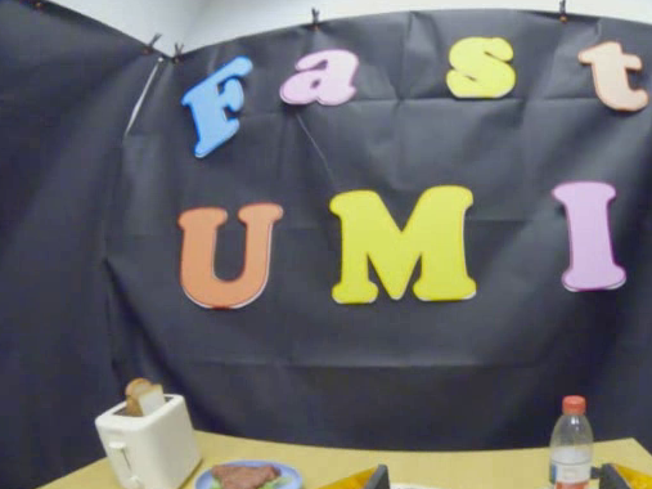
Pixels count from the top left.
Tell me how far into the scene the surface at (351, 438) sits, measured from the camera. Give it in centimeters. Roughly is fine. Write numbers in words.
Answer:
ninety-five centimetres
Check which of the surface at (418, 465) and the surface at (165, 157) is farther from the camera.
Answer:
the surface at (165, 157)
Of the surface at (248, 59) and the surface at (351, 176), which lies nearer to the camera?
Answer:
the surface at (351, 176)
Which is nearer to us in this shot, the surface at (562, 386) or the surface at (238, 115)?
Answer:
the surface at (562, 386)
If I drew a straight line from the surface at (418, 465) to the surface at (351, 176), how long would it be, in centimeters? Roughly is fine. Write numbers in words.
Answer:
seventy-eight centimetres
